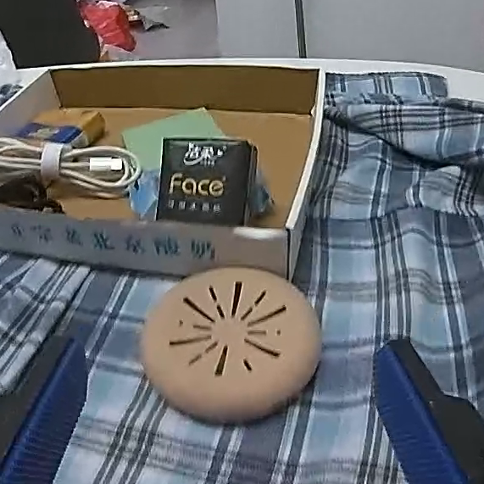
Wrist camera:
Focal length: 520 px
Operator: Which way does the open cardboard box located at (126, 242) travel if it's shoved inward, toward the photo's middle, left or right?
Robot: right
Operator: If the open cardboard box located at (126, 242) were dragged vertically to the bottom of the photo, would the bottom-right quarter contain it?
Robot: no
